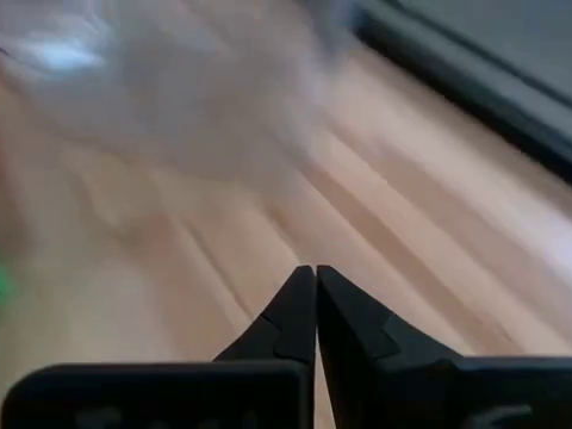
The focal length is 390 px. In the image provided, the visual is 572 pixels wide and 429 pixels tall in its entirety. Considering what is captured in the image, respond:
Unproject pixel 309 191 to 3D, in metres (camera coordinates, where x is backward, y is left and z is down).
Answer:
(-0.269, -0.016, -0.016)

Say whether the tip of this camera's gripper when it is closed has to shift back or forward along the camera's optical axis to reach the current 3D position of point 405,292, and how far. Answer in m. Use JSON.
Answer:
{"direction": "forward", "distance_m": 0.122}

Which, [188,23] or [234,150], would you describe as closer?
[234,150]

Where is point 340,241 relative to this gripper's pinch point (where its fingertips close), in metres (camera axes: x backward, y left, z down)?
(-0.139, -0.025, -0.002)

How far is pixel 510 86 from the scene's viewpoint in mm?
317

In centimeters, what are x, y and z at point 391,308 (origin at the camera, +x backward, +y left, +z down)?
(-22.6, -6.1, 5.5)

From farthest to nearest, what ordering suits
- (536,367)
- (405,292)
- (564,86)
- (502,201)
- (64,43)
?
1. (64,43)
2. (564,86)
3. (502,201)
4. (405,292)
5. (536,367)

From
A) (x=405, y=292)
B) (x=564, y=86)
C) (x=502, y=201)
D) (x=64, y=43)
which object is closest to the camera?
(x=405, y=292)

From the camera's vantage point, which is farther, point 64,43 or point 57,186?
point 64,43

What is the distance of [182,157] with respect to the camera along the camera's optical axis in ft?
0.940

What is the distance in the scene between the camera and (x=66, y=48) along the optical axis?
362 millimetres

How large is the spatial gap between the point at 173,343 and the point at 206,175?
0.118 m

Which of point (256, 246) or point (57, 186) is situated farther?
point (57, 186)

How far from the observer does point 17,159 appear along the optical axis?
291mm

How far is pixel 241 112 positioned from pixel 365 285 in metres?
0.168

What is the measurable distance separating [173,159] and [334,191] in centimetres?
12.1

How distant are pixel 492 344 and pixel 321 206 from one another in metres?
0.129

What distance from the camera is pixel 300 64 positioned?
0.338 metres

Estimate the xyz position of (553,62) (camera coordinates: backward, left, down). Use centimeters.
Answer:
(-32.9, -22.7, -12.9)

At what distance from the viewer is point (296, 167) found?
280 millimetres

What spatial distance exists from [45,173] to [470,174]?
0.309 m

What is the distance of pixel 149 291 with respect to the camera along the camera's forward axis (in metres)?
0.232

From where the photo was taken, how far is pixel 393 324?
0.070m

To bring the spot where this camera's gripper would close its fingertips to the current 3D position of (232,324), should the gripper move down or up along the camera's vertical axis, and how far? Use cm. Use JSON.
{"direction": "down", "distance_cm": 4.4}

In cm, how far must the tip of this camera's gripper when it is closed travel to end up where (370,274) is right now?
13.5

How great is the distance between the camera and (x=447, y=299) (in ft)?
0.750
